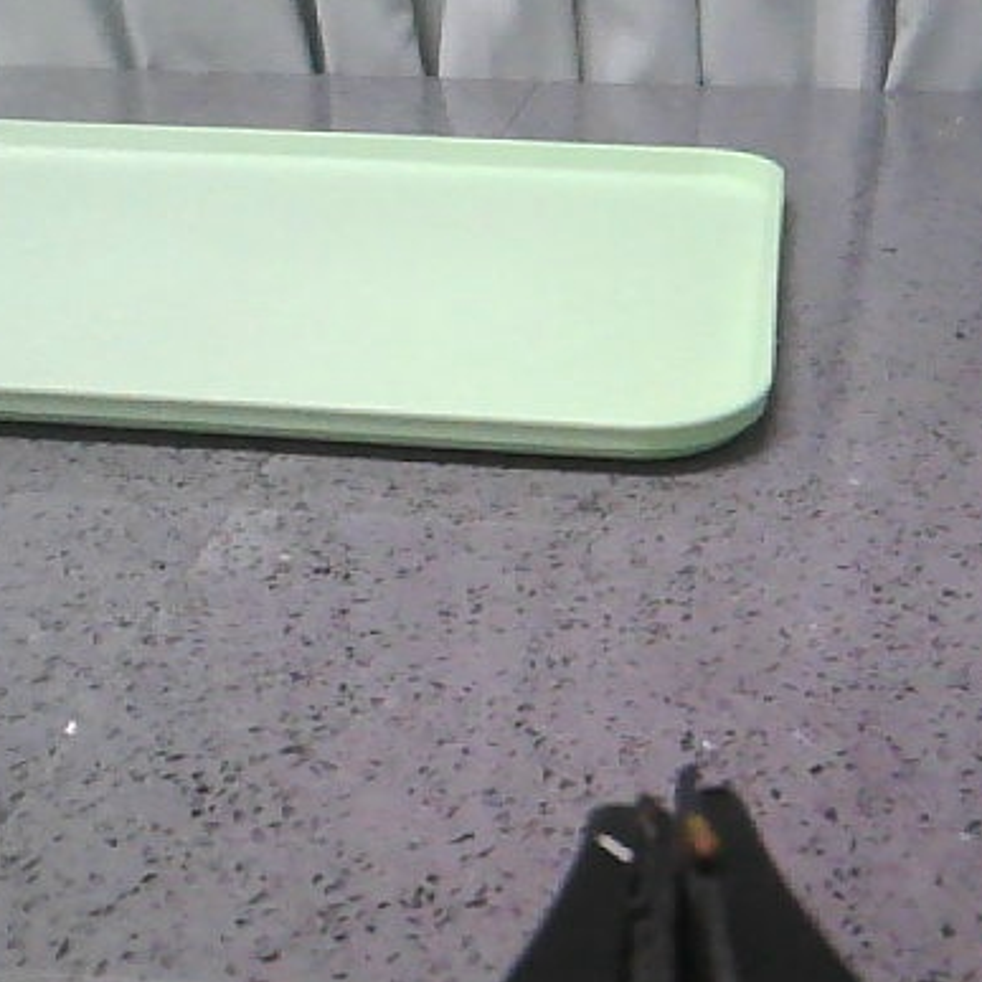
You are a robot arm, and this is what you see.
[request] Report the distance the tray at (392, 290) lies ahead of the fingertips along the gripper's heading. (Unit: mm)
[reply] 316 mm.
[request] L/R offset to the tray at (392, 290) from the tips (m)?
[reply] Left 0.089 m.
